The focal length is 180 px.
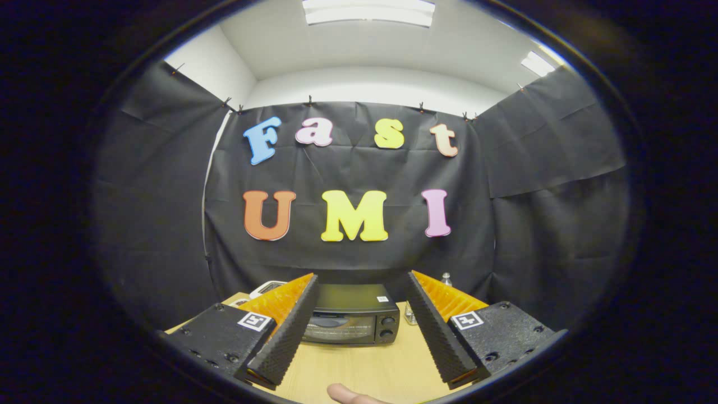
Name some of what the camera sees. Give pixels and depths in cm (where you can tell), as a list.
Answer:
- pale cap (446,279): 63.2 cm
- light wooden tabletop (364,367)

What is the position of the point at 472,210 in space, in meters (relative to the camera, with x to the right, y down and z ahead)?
(0.678, 0.008, 1.020)

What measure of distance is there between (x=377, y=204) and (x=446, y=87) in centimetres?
163.3

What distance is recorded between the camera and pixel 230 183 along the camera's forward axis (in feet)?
2.944

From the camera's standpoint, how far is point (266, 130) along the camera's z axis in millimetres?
1043

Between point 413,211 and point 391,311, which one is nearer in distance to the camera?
point 391,311

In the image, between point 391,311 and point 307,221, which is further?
point 307,221

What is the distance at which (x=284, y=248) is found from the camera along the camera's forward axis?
2.848ft

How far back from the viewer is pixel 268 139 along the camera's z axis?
1013mm

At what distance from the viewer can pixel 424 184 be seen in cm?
106.7

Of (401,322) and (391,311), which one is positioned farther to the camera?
(401,322)

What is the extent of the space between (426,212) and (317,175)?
0.661 metres

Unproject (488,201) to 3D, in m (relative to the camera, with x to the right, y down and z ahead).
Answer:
(0.827, -0.059, 1.021)

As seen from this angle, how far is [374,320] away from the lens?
397 mm

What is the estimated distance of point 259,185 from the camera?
93.6cm

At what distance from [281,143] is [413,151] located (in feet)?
2.824

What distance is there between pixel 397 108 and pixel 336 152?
0.672 metres

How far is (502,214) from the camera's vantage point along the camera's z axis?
0.920 meters
